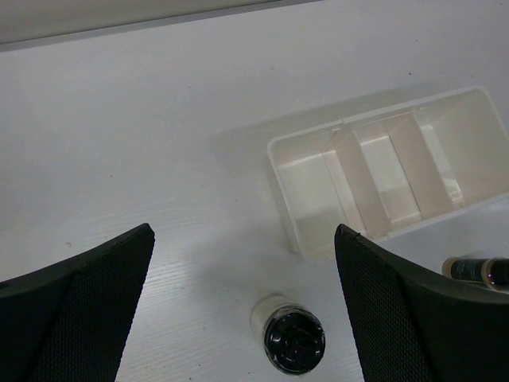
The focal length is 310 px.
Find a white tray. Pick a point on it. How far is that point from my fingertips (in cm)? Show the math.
Where the fingertips would meet: pixel (241, 228), depth ≈ 14.9 cm
White tray: pixel (387, 171), depth ≈ 44.7 cm
Ahead = object depth - fingertip depth = 44.7 - 14.9 = 29.8 cm
Right of the fingertips ≈ 19.7 cm
Down from the fingertips ≈ -4.9 cm
Total distance = √(ahead² + right² + down²) = √(29.8² + 19.7² + (-4.9)²) = 36.1 cm
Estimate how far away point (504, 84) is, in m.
0.510
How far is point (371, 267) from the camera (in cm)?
9.9
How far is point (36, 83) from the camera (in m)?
0.422
